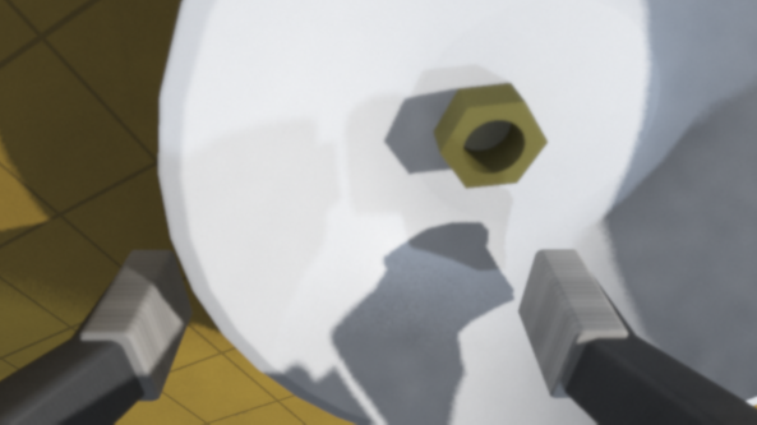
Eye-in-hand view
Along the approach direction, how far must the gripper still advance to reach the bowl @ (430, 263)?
1.0cm.

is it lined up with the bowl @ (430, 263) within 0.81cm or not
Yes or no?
No.

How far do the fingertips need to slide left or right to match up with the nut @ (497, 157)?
3.2cm to the right.

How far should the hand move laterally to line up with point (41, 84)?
6.9cm to the left.

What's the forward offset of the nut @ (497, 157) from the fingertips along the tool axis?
1.0cm.

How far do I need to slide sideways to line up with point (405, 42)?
1.0cm to the right.

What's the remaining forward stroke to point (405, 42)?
1.4cm.

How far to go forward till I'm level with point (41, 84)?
1.9cm.

